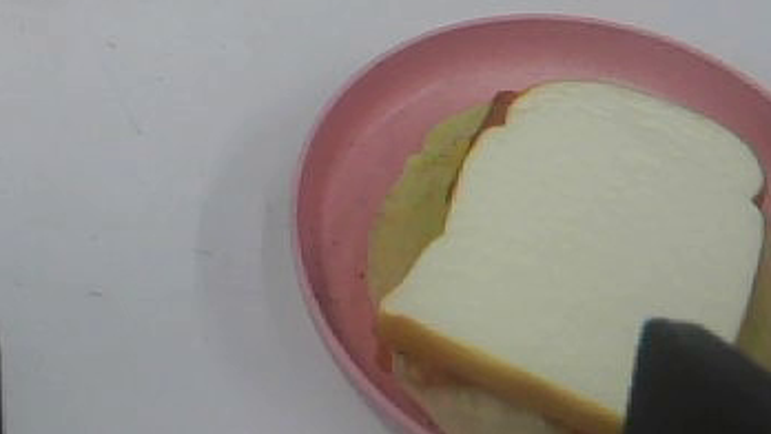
**Robot, how far forward along the gripper's axis is the sandwich at x=583, y=251 from your fingertips? Answer in cm. Use a full sentence.**
Moving straight along its axis, the tool tip reaches the level of the sandwich at x=583, y=251 after 22.6 centimetres.

**Need to know: does aligning with the sandwich at x=583, y=251 require a leftward move of the jaws? Yes or no?**
No.

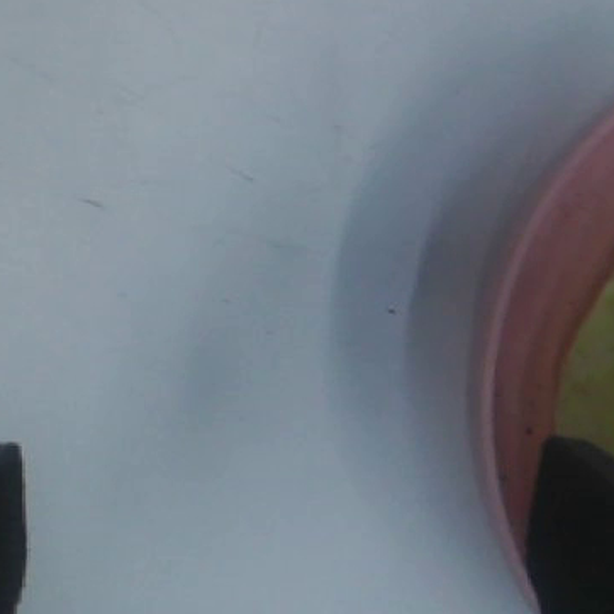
**Robot, how far forward along the gripper's axis is the round pink plate at x=548, y=256 from your fingertips? Answer in cm. Use a full sentence.**
Moving straight along its axis, the tool tip reaches the level of the round pink plate at x=548, y=256 after 13.6 centimetres.

**Need to know: does aligning with the round pink plate at x=548, y=256 require a leftward move of the jaws? Yes or no?**
No.

